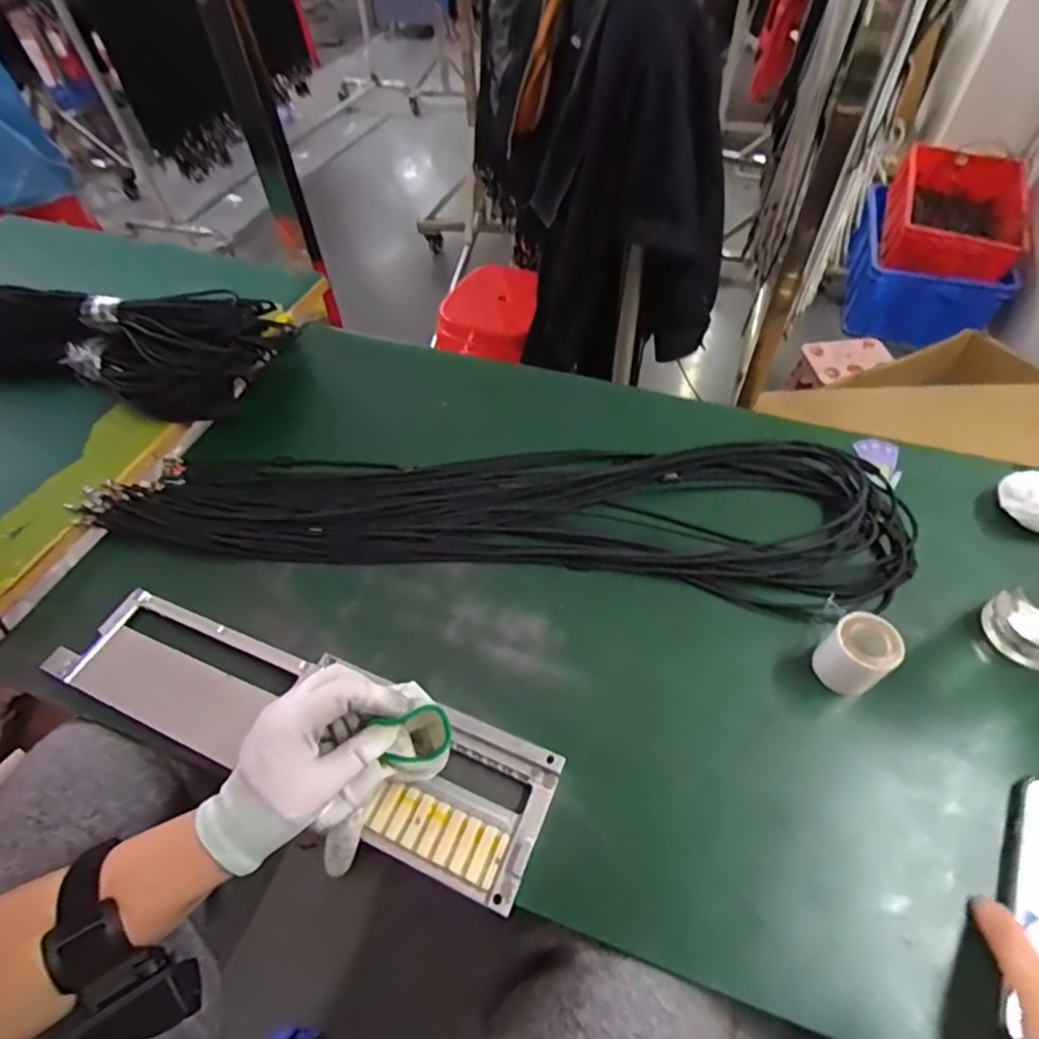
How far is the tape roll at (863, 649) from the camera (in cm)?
42.9
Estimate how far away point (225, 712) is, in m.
0.419
